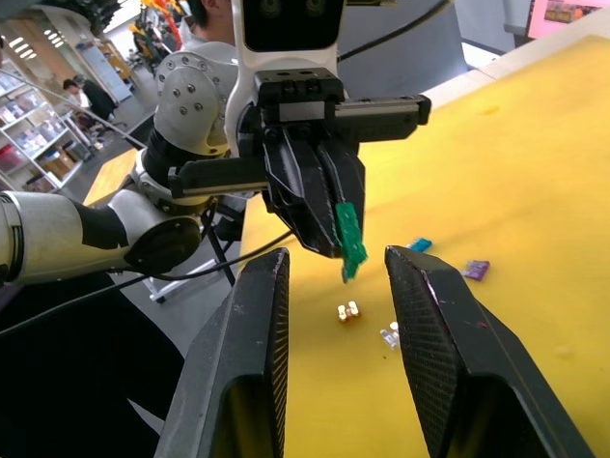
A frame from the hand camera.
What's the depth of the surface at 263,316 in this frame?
0.066 m
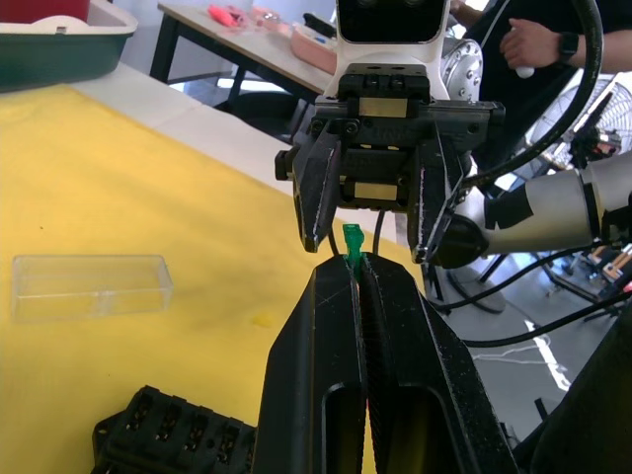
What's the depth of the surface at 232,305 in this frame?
0.313 m
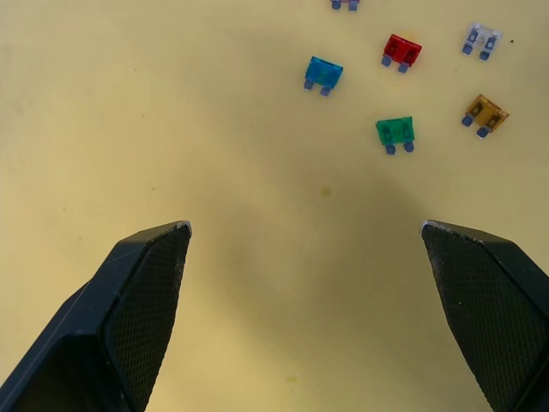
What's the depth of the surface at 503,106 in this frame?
0.181 m
